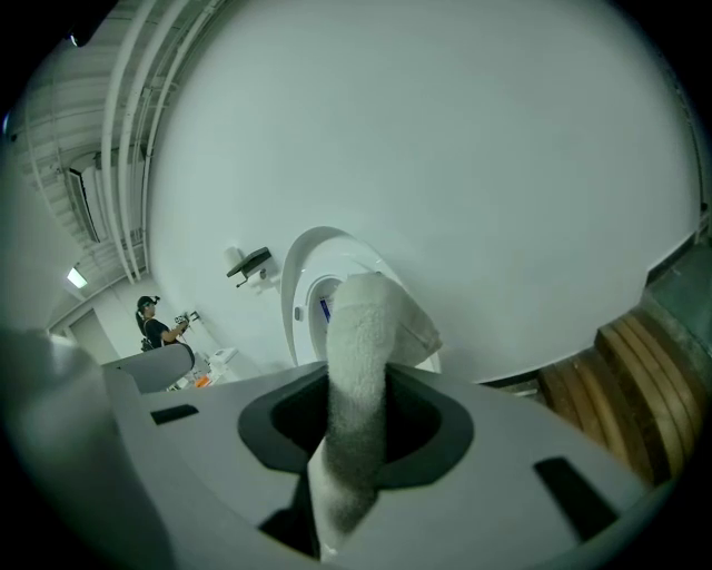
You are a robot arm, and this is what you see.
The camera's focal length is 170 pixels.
What's the distance from my viewpoint to the white cloth at x=364, y=380? I need it in m. Return JSON. Answer: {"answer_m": 0.081}
What's the distance from my viewpoint to the toilet at x=317, y=291? I need it in m. Return JSON. Answer: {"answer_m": 0.451}
What's the distance from my viewpoint to the point at x=334, y=406? I need it in m. Return JSON. Answer: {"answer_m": 0.081}
